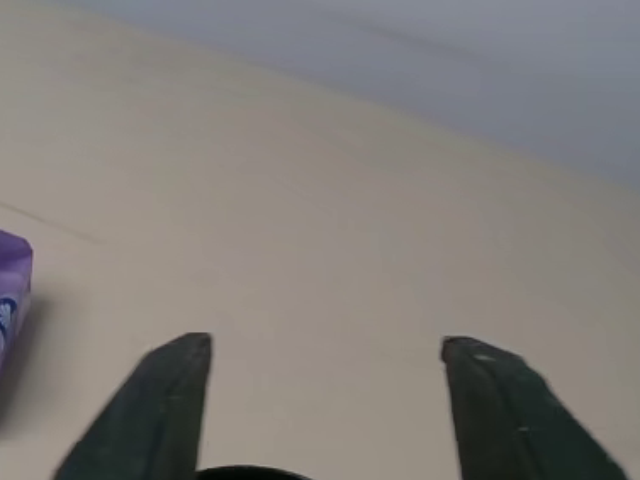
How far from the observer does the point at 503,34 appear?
1.361 metres

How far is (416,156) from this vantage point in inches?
34.29

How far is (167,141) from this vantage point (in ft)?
2.276

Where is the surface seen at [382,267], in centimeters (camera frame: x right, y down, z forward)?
(5.4, 2.4, 58.2)

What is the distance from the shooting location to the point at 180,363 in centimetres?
10.4

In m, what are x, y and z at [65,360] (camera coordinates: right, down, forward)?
(-0.147, 0.069, 0.372)

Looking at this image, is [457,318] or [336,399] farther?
[457,318]

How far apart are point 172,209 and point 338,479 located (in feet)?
0.981

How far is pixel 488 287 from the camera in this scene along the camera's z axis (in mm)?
604

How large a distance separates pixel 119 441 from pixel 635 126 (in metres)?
1.461

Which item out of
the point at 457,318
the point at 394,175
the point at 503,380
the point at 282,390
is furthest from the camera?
the point at 394,175

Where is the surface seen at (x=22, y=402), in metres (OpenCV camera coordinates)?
(-0.157, 0.086, 0.335)

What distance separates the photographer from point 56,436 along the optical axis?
321 mm

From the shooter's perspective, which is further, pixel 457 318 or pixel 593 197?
pixel 593 197

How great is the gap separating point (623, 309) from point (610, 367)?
120 mm

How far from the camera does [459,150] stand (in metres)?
0.944

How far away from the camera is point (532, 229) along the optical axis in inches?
29.83

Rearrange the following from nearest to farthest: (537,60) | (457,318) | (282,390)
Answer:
(282,390) → (457,318) → (537,60)

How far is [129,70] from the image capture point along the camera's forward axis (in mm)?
873

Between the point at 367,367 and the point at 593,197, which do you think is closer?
the point at 367,367

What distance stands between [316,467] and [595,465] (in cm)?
28.8

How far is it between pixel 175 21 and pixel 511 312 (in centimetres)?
116.5

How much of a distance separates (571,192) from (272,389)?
2.111 feet
